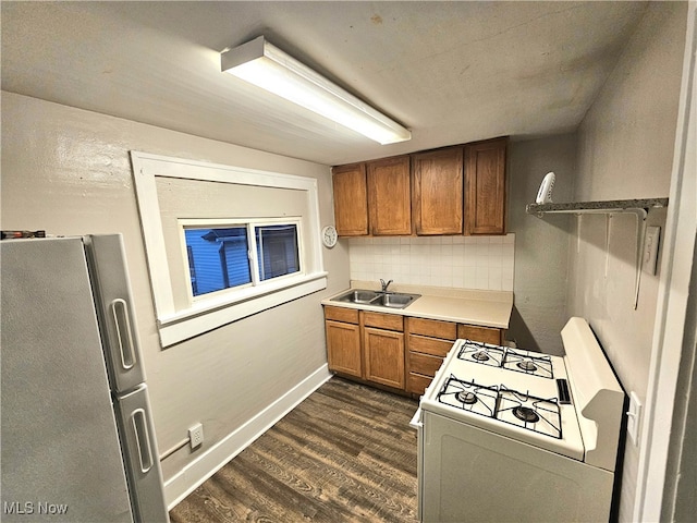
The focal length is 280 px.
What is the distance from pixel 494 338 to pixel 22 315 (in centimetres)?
247

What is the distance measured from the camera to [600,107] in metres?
1.42

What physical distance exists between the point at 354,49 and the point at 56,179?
142cm

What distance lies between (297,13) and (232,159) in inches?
55.3

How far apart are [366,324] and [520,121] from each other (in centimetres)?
202

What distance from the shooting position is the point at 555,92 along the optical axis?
1396 mm

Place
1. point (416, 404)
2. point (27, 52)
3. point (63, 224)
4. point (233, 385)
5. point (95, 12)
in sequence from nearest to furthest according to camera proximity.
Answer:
point (95, 12) → point (27, 52) → point (63, 224) → point (233, 385) → point (416, 404)

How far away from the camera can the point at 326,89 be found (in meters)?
1.15

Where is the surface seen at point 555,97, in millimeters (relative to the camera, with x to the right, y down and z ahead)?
(1091, -862, 1470)

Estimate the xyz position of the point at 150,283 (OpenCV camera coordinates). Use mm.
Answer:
(-1140, 129, 1612)

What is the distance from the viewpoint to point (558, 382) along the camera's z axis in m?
1.41

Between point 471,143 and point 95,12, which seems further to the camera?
point 471,143

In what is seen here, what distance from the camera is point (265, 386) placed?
2.36m

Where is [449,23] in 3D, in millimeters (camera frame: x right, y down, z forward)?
(312, -738, 867)

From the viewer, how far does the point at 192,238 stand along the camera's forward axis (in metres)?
1.91

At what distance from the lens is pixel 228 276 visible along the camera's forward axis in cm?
217

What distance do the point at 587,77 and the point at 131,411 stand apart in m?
2.22

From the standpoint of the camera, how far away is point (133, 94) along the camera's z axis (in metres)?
1.22

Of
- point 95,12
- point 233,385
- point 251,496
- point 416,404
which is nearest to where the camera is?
point 95,12

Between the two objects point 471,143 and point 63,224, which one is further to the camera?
point 471,143

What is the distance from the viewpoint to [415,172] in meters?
2.57

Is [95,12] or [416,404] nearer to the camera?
[95,12]

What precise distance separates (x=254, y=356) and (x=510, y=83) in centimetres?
239
